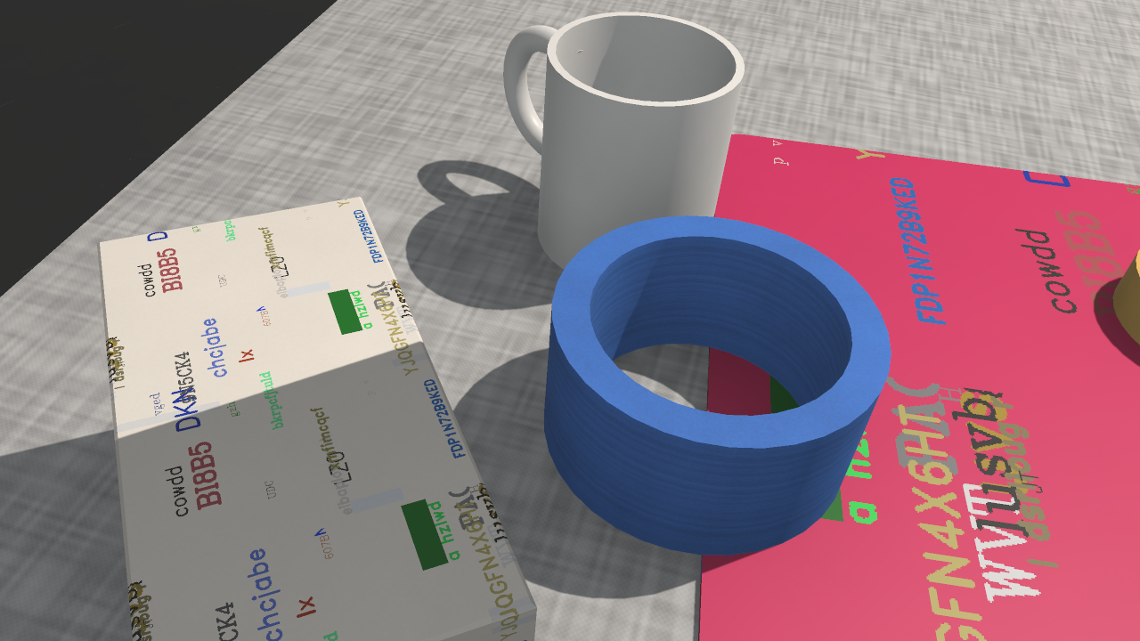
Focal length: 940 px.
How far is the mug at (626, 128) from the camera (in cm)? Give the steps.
Real size ~ 7.5 cm
Edge pixels: (536, 150), (737, 103)
Apparent size = sqrt((737 - 536)**2 + (150 - 103)**2) = 206 px
Depth = focal length * real size / apparent size = 940 * 7.5 / 206 = 34.2 cm
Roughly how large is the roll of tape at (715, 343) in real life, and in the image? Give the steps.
Real size ~ 10.7 cm
Edge pixels: (633, 536), (765, 228)
Apparent size = sqrt((765 - 633)**2 + (536 - 228)**2) = 335 px
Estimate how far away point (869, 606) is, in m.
0.260
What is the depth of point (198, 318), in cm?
22.4
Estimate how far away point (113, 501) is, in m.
0.271
